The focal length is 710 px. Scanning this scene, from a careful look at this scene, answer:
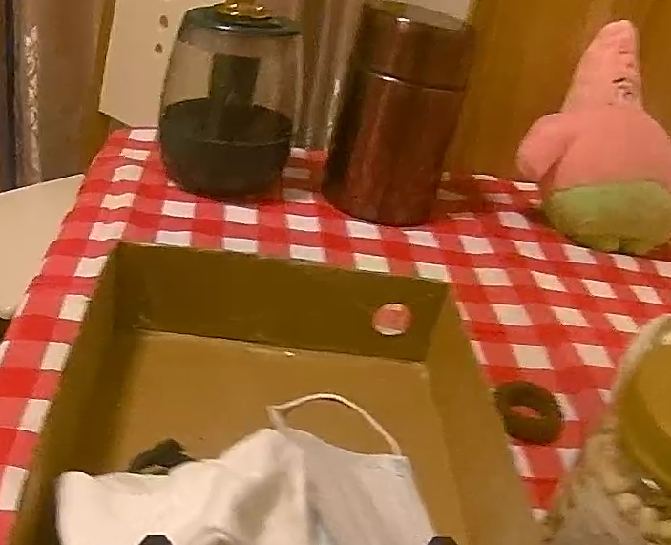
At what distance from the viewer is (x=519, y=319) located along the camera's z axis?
0.56 metres

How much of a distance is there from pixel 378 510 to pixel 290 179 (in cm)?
42.5

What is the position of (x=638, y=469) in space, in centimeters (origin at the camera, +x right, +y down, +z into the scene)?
(12.1, 7.4, 25.7)

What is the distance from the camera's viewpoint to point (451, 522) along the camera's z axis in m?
0.35

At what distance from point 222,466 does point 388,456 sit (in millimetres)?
147

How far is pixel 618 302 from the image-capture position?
607 millimetres

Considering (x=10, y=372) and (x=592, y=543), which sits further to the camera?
(x=10, y=372)

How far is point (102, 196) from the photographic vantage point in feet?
1.98

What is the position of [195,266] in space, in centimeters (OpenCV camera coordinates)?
(-8.5, -0.4, 43.0)

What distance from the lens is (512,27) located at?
72.2 centimetres

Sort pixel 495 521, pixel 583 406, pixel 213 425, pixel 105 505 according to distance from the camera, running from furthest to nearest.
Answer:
pixel 583 406
pixel 213 425
pixel 495 521
pixel 105 505

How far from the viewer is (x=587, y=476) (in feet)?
0.94

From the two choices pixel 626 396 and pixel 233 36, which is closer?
pixel 626 396

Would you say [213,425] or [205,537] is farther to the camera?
[213,425]

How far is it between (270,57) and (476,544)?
0.43m

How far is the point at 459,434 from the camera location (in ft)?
1.27

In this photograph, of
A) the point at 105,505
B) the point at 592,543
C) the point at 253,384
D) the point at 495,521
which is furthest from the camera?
the point at 253,384

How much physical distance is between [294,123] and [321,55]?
1.00 metres

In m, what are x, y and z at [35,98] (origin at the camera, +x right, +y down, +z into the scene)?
(-0.688, -0.425, 1.531)

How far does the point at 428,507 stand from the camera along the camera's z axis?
36.1 centimetres

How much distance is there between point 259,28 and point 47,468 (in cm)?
43.2

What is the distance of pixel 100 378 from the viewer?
38.0 centimetres

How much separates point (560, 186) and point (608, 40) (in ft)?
0.61
